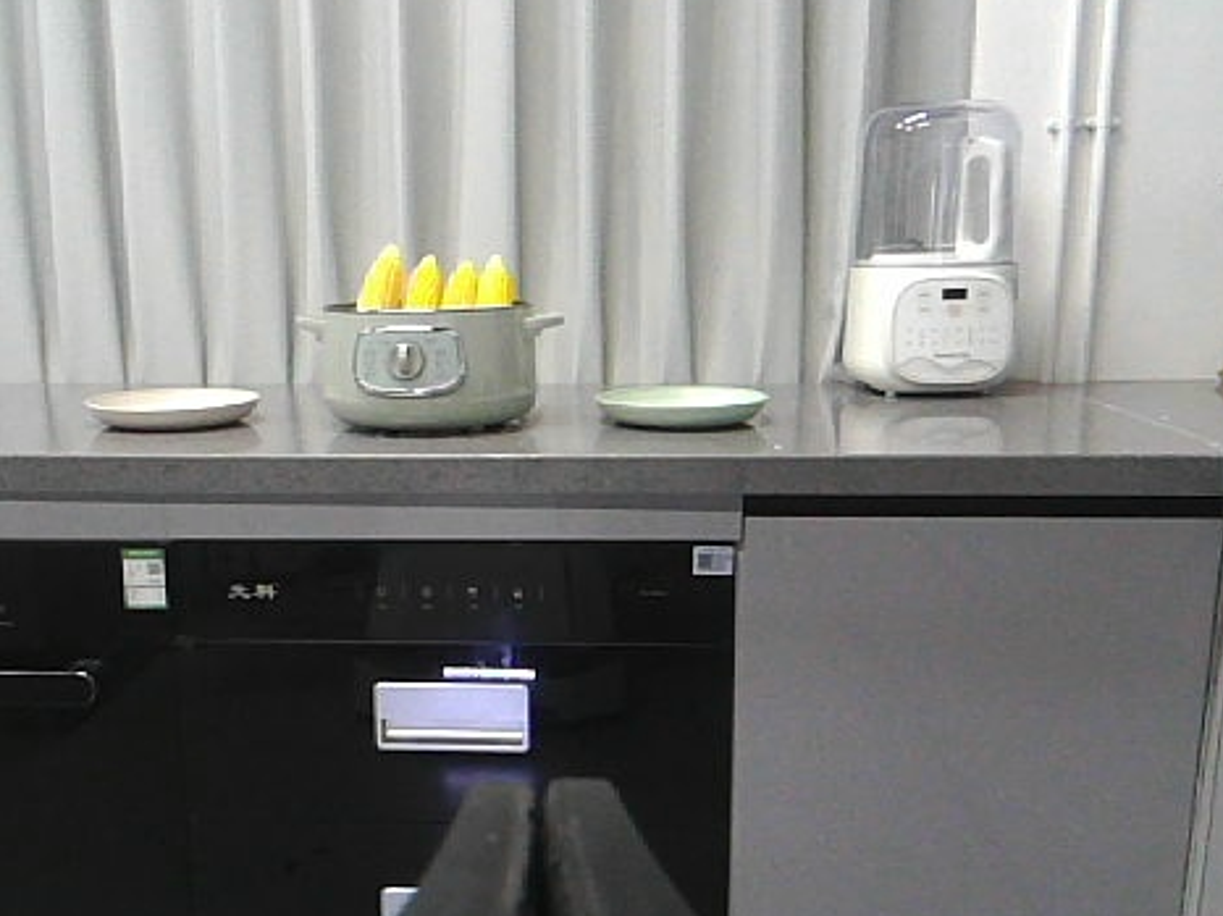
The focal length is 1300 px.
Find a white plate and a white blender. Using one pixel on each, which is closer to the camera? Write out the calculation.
White plate: at (143, 408), depth ~ 143.2 cm
White blender: at (930, 279), depth ~ 161.7 cm
Compare the depths: 143.2 < 161.7
Closer to the camera: white plate
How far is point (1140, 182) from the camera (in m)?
1.77
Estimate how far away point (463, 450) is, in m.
1.32
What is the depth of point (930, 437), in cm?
136.4
